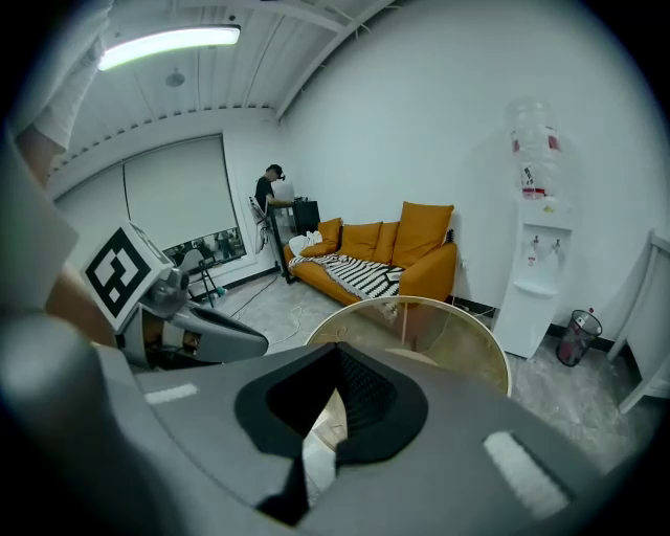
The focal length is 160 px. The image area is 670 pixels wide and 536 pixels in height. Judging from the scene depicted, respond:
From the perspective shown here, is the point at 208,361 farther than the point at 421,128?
No

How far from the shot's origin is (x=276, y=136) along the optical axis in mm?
2154

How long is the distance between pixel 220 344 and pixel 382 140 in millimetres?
1505

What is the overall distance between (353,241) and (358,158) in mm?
789

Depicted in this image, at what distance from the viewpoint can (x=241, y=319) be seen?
4.585 ft

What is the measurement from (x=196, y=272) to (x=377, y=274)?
2.484 m

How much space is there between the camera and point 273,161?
2252 mm

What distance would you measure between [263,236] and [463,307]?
7.512 ft

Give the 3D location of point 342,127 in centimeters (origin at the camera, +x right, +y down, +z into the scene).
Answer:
(6.1, -139.2, 128.2)

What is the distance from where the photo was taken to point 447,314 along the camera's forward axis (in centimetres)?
50.1

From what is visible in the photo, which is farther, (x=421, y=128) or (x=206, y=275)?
(x=206, y=275)

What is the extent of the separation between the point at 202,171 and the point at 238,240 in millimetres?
1300

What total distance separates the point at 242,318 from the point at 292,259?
845 mm

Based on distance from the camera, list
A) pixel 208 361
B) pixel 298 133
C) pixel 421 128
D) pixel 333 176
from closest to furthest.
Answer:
pixel 208 361, pixel 421 128, pixel 333 176, pixel 298 133

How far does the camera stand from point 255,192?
1.793 m

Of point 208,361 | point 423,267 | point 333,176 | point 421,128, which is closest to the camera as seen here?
point 208,361

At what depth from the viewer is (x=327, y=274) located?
1.229 meters

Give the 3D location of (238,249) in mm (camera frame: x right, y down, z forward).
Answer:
(-1672, -281, 2426)

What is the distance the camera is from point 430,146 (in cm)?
79.9

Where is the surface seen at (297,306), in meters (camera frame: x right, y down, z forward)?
(-0.376, 0.387, 1.480)

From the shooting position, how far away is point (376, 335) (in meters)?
0.704

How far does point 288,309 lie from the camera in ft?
4.789

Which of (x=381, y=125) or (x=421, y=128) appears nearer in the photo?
(x=421, y=128)
